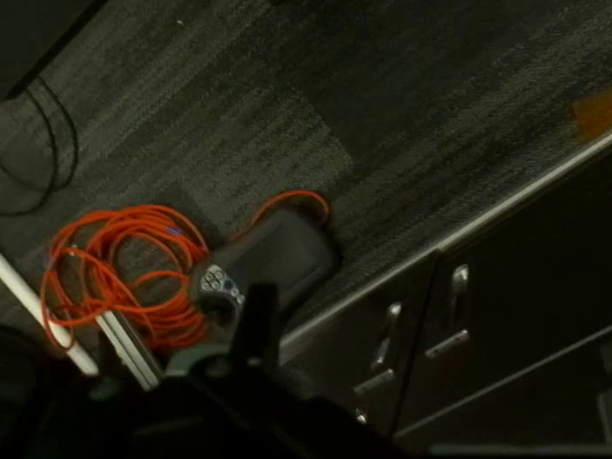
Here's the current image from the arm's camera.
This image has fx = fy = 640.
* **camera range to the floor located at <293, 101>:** 1.073m
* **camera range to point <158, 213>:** 1.235m
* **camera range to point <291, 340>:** 1.051m
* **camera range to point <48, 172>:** 1.280m
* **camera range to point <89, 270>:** 1.336m
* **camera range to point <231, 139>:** 1.138m
